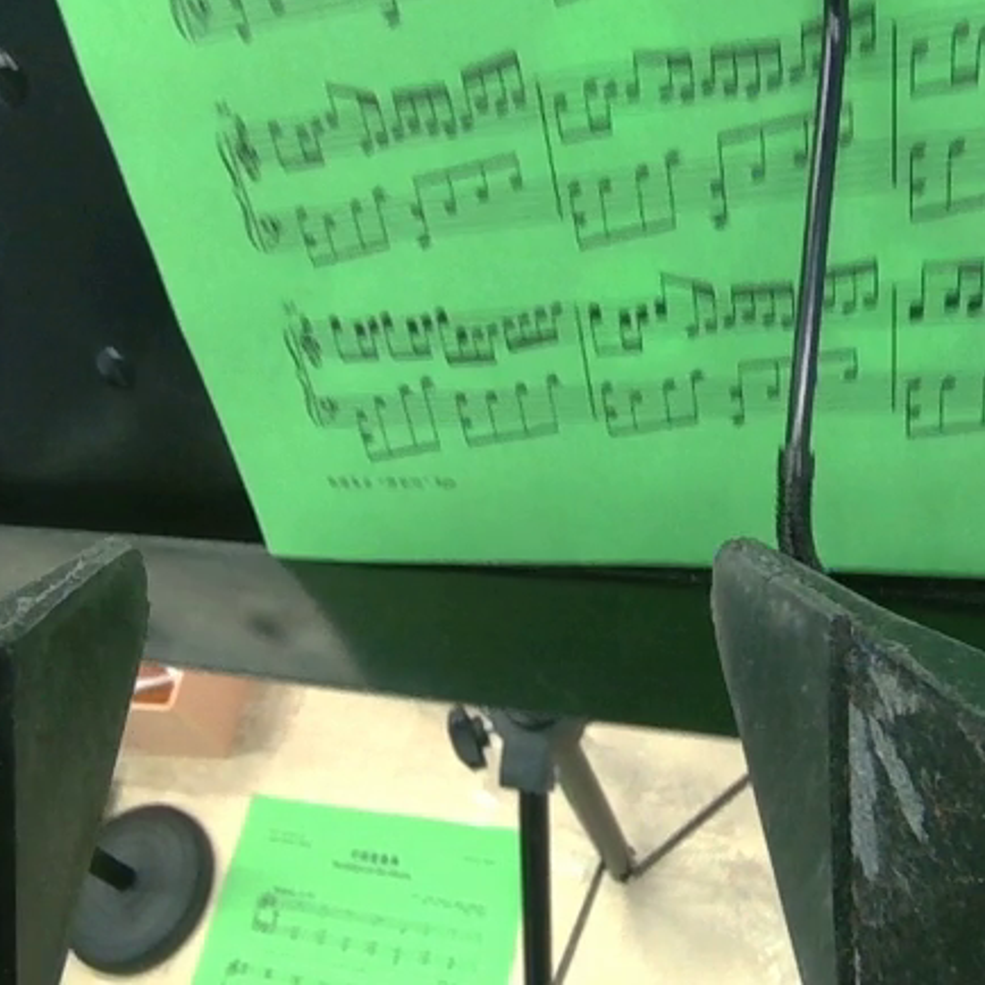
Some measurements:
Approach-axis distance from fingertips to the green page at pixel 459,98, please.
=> 2.6in
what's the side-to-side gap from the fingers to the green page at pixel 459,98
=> right: 0.2in
